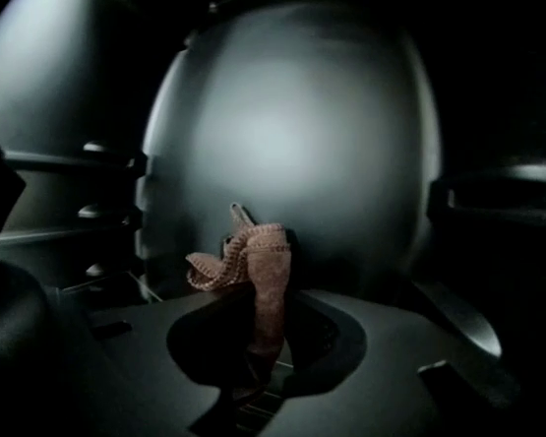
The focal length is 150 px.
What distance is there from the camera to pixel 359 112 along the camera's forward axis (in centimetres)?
9.1

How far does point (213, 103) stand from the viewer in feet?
0.399

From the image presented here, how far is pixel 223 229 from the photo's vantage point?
13.0 centimetres

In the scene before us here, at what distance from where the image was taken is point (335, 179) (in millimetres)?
103

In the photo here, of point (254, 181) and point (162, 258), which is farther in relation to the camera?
point (162, 258)

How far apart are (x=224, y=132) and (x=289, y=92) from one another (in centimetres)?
6.9

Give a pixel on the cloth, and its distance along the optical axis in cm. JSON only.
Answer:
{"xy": [258, 266], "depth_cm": 9.7}

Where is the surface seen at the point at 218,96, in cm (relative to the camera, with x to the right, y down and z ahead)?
(-5.5, -12.4, 11.9)

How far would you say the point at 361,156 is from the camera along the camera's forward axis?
9.6 centimetres

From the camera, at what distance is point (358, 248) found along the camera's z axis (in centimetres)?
10.3

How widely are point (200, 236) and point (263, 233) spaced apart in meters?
0.074

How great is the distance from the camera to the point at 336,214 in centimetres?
10.5

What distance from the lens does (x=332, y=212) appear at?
10.6cm

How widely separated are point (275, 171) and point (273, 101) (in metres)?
0.064

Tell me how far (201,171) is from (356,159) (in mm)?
136

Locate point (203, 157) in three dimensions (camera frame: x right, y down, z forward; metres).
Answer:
(-0.068, -0.058, 0.129)

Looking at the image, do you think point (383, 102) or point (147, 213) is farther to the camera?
point (147, 213)

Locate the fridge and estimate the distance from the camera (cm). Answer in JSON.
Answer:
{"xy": [288, 128], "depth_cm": 10.7}

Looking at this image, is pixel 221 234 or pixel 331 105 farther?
pixel 221 234
